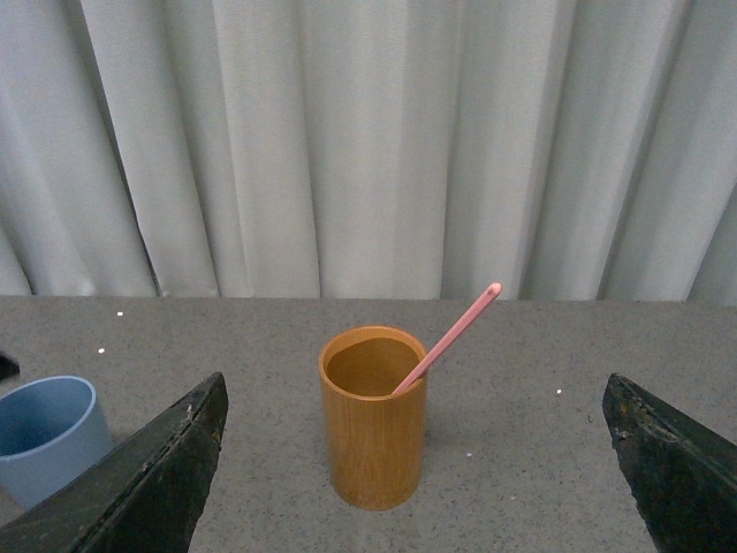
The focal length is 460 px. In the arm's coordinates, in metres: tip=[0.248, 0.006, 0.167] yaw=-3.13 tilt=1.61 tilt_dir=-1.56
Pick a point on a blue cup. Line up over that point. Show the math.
Blue cup: pixel (39, 461)
Going straight down, the gripper lands: below the image
Offset right in the image ≈ -0.235 m
Offset up in the image ≈ 0.136 m
Image right, in the arm's axes = (cos(yaw), sin(yaw)) = (cos(-3.13), sin(-3.13)) = (-1.000, -0.012)
Image up, in the arm's axes = (-sin(yaw), cos(yaw)) = (0.012, -1.000)
Move = offset right × image right + offset up × image up = -0.235 × (-1.000, -0.012) + 0.136 × (0.012, -1.000) = (0.237, -0.133) m
New position = tip + move = (0.248, 0.006) + (0.237, -0.133) = (0.485, -0.127) m
Distance to move = √(0.237² + (-0.133)²) = 0.272 m
Already lined up (within 0.02 m)? 0.272 ≥ 0.02, so no
